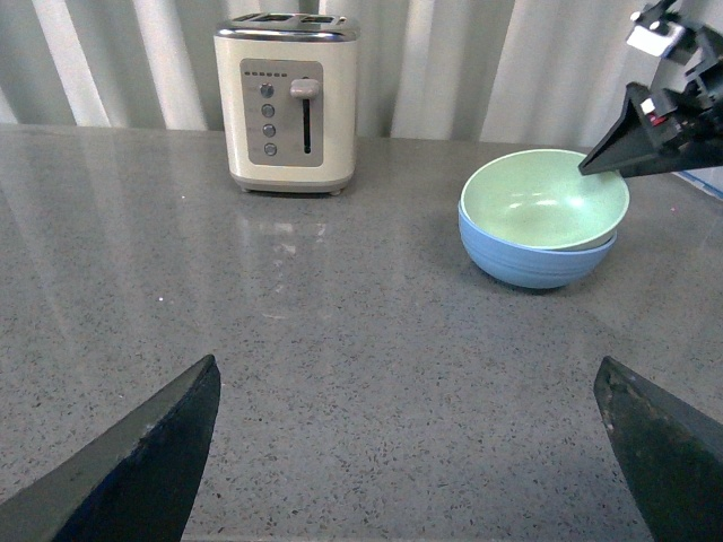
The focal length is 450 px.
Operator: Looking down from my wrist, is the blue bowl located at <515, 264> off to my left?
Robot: No
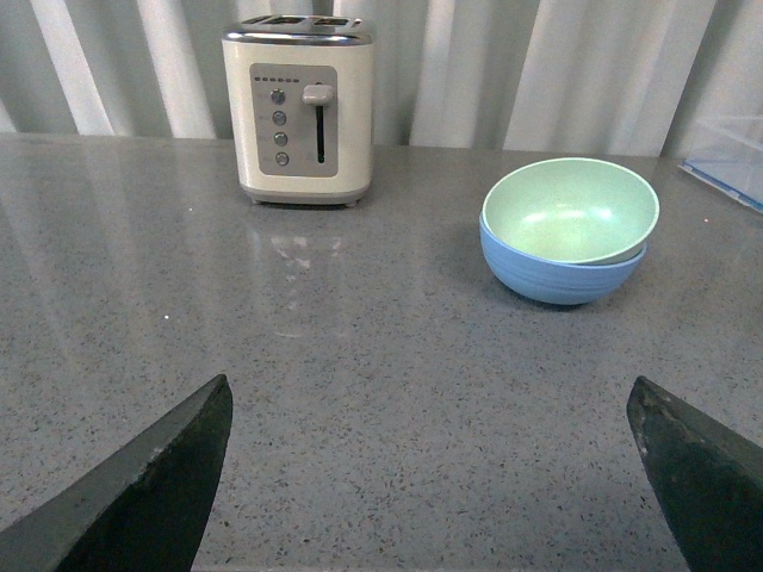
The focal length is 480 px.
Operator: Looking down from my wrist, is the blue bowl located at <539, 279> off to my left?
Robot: No
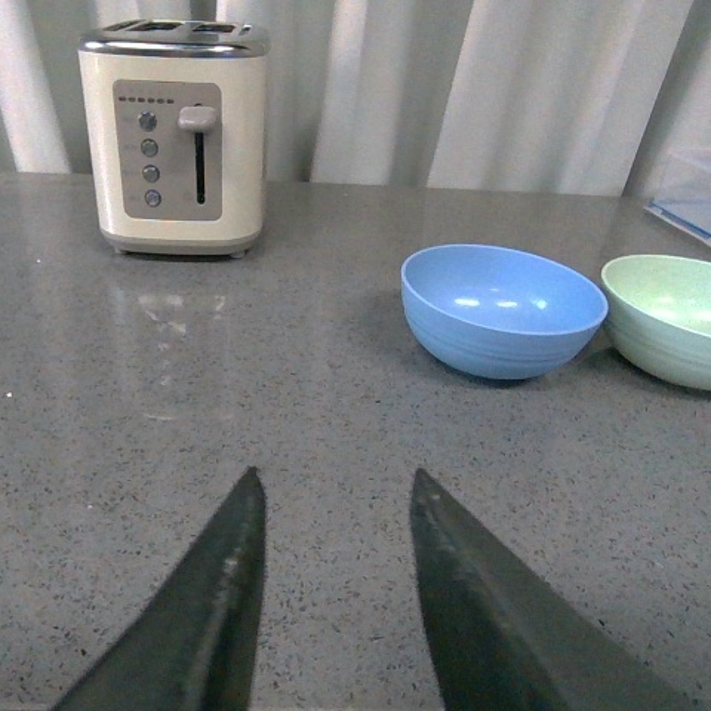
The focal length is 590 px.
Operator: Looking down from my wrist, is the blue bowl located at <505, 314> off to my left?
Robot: No
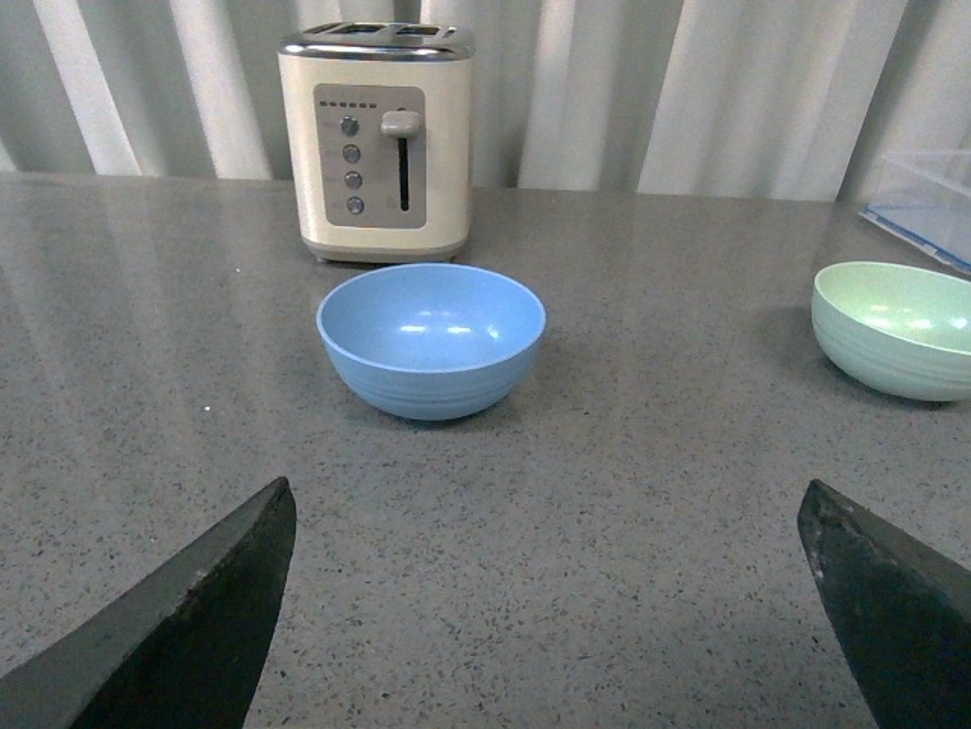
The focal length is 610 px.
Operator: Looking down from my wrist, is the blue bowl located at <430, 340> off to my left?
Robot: Yes
